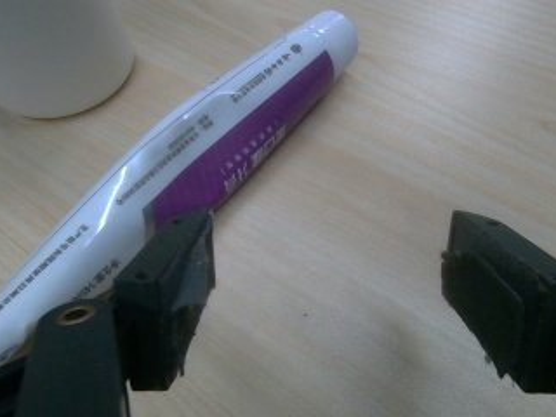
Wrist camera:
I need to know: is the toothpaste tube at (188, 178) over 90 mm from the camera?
yes

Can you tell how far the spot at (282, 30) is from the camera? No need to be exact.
210 mm

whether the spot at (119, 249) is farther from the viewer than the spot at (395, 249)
no

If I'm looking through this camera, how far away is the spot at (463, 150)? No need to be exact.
162 mm

